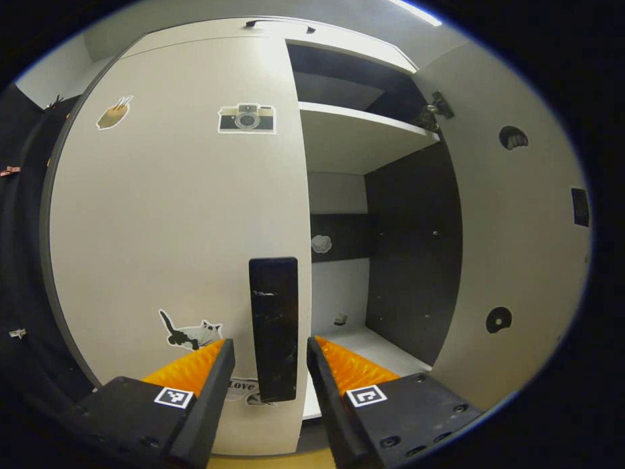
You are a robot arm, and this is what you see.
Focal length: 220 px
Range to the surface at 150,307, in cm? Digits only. 12.6
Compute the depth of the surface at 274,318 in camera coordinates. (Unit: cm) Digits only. 12.3
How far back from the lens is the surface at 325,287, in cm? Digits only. 48.7
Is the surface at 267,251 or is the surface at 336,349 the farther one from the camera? surface at 267,251
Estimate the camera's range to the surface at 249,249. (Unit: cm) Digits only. 15.4
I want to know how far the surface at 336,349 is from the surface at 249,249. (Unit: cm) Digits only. 10.1
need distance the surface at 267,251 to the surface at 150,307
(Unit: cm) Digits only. 11.1
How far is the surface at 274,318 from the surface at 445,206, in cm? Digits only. 31.0
